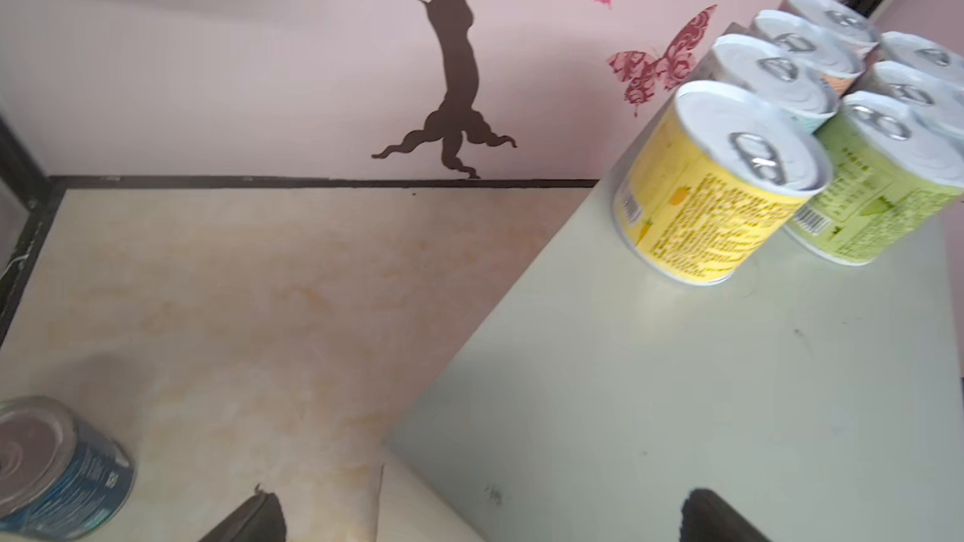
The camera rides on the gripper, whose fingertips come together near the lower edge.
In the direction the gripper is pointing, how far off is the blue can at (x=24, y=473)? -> 161 millimeters
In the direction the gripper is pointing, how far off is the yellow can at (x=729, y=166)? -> 112 millimeters
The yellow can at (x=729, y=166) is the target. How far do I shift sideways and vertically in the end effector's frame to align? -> 105 millimeters to the right, 48 millimeters up
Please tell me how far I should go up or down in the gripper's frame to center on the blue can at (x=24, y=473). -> 173 millimeters down
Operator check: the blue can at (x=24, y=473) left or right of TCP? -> Left
